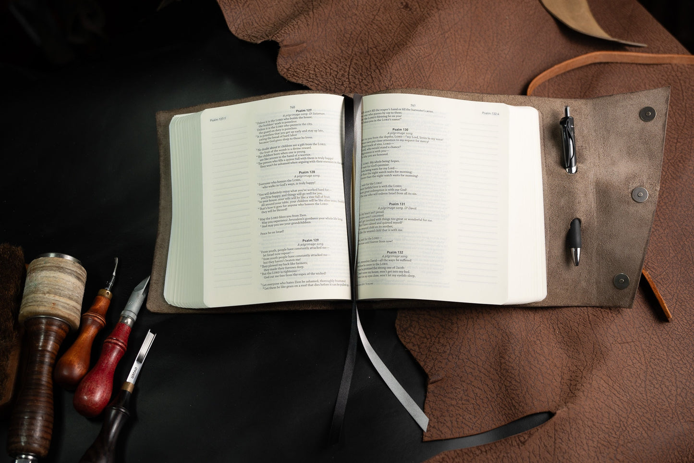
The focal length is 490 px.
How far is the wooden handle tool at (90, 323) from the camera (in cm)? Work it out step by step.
Opposite edges: (118, 260), (55, 380)
Actual size across the view ≈ 16.9 cm
Size in the image = √((118 - 55)² + (380 - 260)²) = 136 px
Distance from the camera = focal length · actual size / size in the image = 490 · 16.9 / 136 = 60.9 cm
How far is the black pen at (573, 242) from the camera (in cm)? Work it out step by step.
Opposite edges: (575, 218), (575, 266)
Actual size across the view ≈ 6.3 cm
Size in the image = 266 - 218 = 48 px
Distance from the camera = focal length · actual size / size in the image = 490 · 6.3 / 48 = 64.3 cm
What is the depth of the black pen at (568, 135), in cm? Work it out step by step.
Opposite edges: (565, 107), (571, 173)
Actual size across the view ≈ 9.0 cm
Size in the image = √((571 - 565)² + (173 - 107)²) = 66 px
Distance from the camera = focal length · actual size / size in the image = 490 · 9.0 / 66 = 66.8 cm
